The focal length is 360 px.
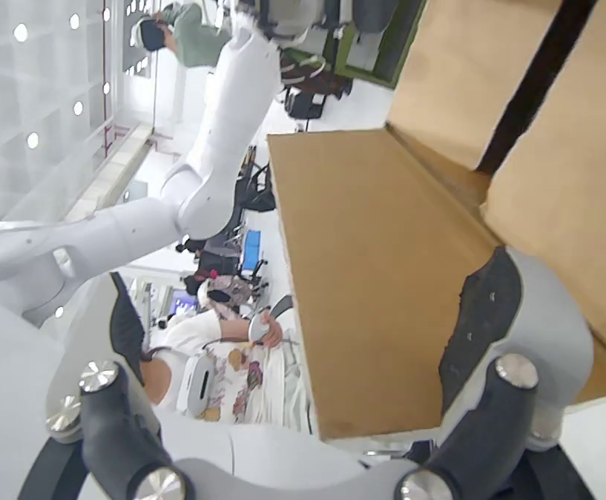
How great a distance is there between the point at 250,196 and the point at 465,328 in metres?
3.636

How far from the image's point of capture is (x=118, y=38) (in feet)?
19.830

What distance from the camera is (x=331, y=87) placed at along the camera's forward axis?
2.697m

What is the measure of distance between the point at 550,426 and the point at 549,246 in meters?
0.111

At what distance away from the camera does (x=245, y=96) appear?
1.631ft

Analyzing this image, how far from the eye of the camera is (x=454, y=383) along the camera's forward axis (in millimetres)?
86

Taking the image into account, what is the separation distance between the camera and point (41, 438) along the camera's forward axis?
289 mm

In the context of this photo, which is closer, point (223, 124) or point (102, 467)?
point (102, 467)

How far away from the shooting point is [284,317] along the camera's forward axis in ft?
4.143

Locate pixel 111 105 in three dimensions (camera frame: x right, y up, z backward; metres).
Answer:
(-3.475, 2.592, -6.342)

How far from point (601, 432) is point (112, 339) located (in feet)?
1.195

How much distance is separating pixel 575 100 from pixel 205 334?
1.128 meters

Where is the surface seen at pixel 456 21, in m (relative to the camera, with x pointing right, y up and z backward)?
(0.119, 0.178, -0.267)

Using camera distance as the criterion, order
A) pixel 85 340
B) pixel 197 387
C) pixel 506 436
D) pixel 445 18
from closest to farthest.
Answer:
pixel 506 436 < pixel 85 340 < pixel 445 18 < pixel 197 387

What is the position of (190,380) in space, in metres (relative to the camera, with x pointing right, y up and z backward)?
(-0.323, -0.372, -0.998)

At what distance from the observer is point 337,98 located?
9.407ft

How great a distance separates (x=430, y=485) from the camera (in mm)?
55

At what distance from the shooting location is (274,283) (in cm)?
431.3

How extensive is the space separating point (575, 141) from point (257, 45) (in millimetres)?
394

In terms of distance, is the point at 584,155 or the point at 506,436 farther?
the point at 584,155

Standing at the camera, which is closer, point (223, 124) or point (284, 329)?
point (223, 124)

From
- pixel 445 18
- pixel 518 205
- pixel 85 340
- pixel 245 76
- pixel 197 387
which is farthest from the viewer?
pixel 197 387

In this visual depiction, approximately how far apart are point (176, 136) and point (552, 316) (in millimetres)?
7039
